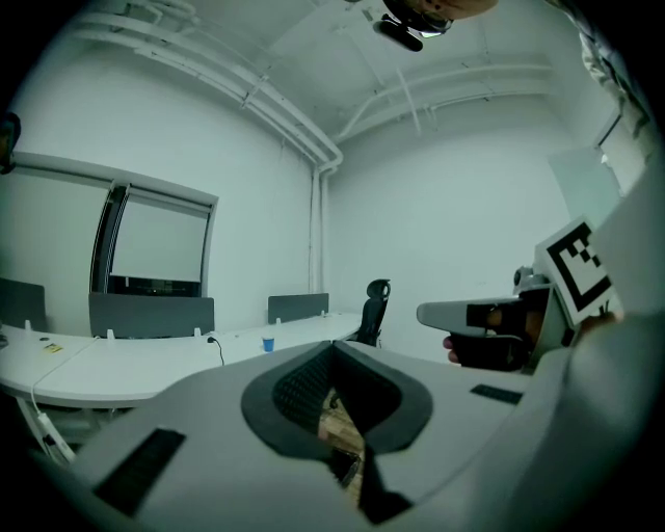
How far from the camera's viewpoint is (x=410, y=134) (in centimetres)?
165.7

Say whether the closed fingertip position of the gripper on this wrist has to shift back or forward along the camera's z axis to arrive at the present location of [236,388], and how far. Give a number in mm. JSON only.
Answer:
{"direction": "back", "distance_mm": 59}

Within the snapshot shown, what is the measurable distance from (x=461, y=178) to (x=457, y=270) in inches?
40.56

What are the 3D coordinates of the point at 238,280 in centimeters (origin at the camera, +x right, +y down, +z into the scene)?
(-74.8, 12.2, 113.5)

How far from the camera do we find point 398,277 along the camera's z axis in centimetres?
163.6

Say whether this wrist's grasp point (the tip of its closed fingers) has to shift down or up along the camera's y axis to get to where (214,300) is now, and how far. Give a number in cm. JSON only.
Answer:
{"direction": "down", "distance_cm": 20.7}

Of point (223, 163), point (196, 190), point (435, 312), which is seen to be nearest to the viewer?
point (435, 312)

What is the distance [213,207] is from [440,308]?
1547 millimetres

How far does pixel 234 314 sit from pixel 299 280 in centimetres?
76.5

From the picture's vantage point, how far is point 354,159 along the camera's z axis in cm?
210.8

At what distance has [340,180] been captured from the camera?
2191 millimetres

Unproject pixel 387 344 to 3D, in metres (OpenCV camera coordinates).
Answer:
(0.611, 0.900, 1.608)

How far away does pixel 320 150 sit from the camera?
5.765 feet

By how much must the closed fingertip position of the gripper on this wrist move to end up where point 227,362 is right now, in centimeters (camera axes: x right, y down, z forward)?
(-46.3, 36.7, 42.7)

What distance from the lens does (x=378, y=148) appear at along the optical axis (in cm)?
191.2

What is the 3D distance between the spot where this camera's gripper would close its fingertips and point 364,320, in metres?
1.138

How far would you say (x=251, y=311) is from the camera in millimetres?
1193

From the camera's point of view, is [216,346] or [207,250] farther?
[207,250]

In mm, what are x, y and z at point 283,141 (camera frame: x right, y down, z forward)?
(-621, -1543, 1625)

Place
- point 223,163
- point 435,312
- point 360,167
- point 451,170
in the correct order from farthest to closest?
point 360,167 > point 451,170 > point 223,163 > point 435,312

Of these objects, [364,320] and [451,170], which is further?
[451,170]

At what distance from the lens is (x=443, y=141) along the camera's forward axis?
1.417m

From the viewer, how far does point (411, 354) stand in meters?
1.453

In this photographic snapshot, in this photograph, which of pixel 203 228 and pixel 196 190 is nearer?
pixel 196 190

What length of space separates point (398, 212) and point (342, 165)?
1243mm

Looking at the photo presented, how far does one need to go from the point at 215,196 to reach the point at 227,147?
0.537 m

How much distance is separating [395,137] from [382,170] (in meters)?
0.616
